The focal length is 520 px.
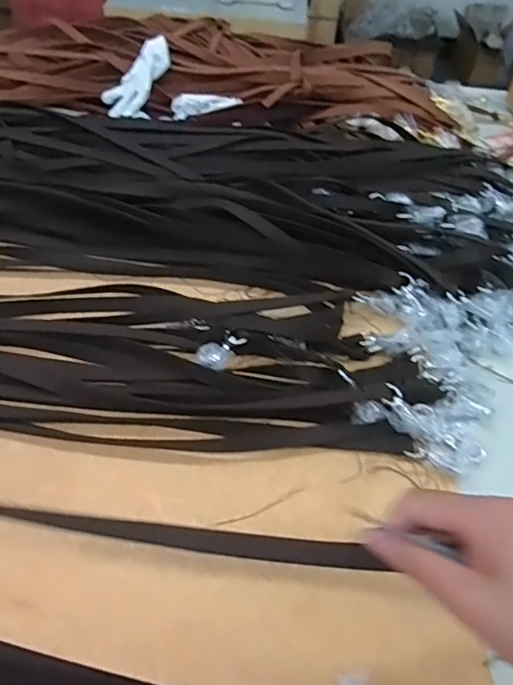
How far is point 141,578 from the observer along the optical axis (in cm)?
36.4

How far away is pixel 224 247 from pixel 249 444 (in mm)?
250

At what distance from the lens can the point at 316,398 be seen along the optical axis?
457 mm

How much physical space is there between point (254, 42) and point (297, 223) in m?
0.511

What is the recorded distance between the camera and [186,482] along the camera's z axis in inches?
16.58

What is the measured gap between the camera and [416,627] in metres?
0.349

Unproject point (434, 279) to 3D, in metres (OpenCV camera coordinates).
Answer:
(0.188, -0.066, 0.546)

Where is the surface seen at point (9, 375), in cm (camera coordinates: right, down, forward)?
(-23.3, 3.1, 48.6)

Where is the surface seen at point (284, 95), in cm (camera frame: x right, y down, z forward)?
(4.3, -37.3, 78.0)

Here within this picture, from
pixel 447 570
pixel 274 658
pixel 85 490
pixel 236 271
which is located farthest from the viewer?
pixel 236 271

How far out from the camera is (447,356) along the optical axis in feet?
1.682

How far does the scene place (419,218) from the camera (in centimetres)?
60.4

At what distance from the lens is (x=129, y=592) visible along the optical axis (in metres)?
0.359

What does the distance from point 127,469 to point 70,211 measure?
0.326 metres

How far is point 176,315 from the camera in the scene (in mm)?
525

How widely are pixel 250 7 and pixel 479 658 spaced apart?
1.474 meters

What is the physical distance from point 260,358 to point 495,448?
0.223 metres

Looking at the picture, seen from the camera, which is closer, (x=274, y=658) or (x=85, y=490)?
(x=274, y=658)

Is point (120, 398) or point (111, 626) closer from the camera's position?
point (111, 626)

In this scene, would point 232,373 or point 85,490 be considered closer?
point 85,490

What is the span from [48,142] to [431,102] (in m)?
0.583

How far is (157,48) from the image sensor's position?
2.736ft

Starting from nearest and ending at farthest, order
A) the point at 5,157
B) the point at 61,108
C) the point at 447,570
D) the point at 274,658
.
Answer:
1. the point at 447,570
2. the point at 274,658
3. the point at 5,157
4. the point at 61,108
